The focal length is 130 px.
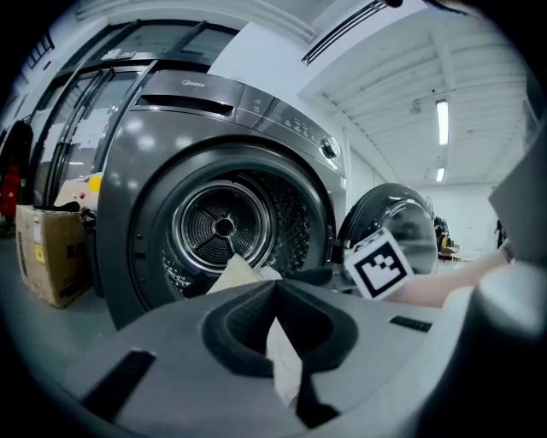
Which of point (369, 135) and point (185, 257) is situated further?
point (369, 135)

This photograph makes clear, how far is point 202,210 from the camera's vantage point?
603mm

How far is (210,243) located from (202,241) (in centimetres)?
4.0

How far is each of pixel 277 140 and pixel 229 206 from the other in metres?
0.507

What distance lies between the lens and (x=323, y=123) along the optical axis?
5.394 feet

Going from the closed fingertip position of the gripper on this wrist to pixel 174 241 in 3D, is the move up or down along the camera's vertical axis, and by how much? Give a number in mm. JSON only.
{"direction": "down", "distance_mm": 58}

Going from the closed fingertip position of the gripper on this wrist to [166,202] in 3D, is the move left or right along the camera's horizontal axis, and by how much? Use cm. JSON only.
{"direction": "left", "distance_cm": 17.2}

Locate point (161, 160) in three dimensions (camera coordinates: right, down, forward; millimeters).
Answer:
(-167, -85, 145)

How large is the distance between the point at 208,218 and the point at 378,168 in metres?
4.331

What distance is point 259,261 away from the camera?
72.1 cm

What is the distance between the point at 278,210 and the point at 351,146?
2642mm

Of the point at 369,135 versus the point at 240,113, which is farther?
the point at 369,135

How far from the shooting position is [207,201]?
0.613 meters

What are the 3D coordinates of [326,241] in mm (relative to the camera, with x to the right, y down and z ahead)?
(149, 70, 353)

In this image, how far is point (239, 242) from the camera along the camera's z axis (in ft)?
2.293

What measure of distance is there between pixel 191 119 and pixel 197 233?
55.3 centimetres

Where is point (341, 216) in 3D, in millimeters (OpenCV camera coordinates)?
(212, -2, 378)

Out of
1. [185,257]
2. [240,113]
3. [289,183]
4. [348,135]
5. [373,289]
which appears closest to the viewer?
[373,289]

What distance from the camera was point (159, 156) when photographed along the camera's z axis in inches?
5.64

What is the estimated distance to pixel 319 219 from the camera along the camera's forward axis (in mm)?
341

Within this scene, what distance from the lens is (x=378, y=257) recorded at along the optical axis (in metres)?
0.121

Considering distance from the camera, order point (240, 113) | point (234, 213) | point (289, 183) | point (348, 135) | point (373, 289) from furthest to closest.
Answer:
point (348, 135) > point (234, 213) > point (289, 183) > point (240, 113) > point (373, 289)

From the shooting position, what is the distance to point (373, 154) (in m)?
2.601

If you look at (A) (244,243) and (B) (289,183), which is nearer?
(B) (289,183)

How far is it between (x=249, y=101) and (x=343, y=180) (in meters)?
0.350

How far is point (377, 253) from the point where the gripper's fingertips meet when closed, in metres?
0.111

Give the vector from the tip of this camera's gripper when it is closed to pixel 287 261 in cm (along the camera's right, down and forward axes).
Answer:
(6.4, 18.0, 55.4)
